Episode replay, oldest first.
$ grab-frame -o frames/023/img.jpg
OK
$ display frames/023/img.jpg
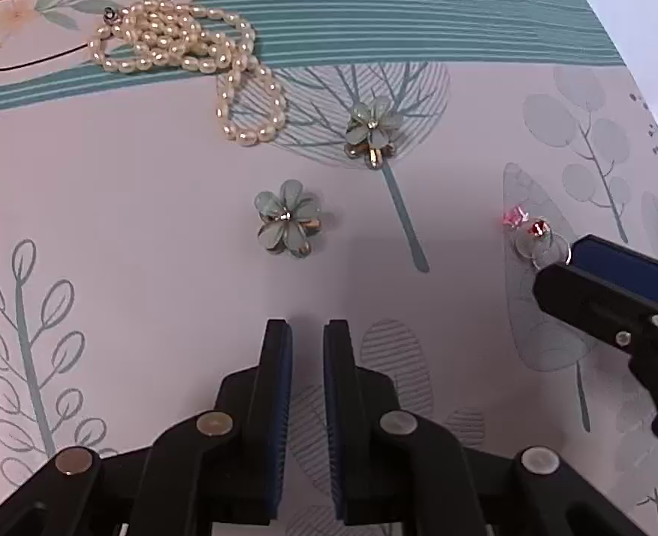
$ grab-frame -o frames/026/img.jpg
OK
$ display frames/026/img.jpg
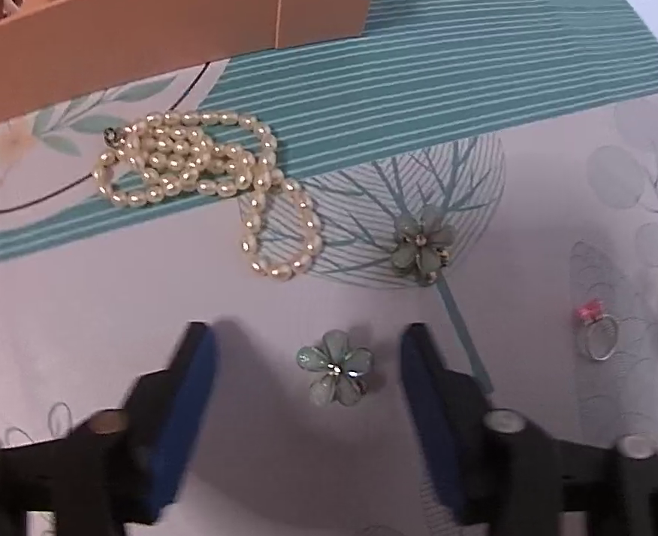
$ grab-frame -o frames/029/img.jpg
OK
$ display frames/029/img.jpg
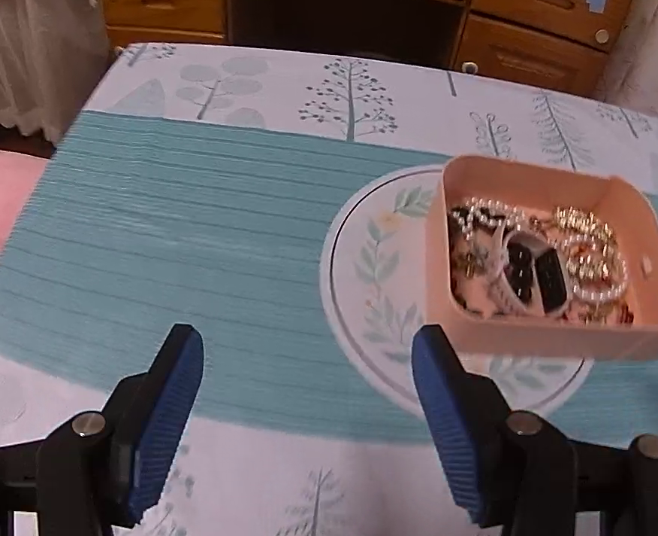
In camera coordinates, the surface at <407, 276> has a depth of 30.0 cm.
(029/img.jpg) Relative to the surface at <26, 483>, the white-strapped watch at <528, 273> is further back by 22.7 cm.
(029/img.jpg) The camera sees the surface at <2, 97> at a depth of 103.9 cm.
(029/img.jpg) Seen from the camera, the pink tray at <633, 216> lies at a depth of 30.5 cm.
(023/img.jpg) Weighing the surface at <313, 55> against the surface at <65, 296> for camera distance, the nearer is the surface at <65, 296>.
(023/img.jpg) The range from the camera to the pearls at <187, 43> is 14.4 cm.
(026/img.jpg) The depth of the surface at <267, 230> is 14.4 cm.
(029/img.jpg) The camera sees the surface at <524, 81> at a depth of 89.3 cm.
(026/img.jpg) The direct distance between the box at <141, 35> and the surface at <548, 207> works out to 16.0 cm.
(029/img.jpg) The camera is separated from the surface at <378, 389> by 25.6 cm.
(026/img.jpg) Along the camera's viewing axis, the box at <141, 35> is 13.2 cm out.
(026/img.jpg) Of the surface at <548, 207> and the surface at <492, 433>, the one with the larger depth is the surface at <548, 207>.
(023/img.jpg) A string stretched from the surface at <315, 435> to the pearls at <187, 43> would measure 13.8 cm.
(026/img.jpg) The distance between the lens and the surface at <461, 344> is 14.2 cm.
